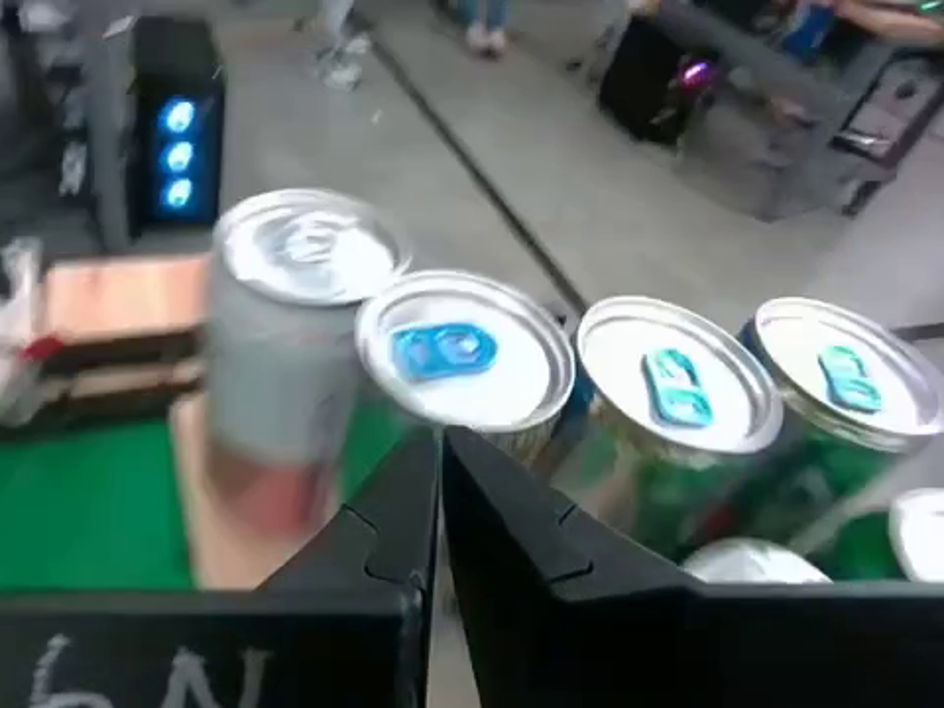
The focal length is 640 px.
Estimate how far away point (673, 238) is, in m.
2.48
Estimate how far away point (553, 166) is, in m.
2.75
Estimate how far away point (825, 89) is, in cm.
253.5
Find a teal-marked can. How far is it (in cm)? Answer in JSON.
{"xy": [868, 394], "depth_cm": 18.3}
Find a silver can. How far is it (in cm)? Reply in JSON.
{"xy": [311, 254], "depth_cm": 20.1}
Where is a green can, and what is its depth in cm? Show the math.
Pixel: (683, 404)
Edge pixels: (581, 357), (735, 485)
Size in pixels = √((735 − 581)² + (485 − 357)²) = 200 px
True size ≈ 5.3 cm
Depth = focal length × true size / size in pixels = 640 × 5.3 / 200 = 17.0 cm
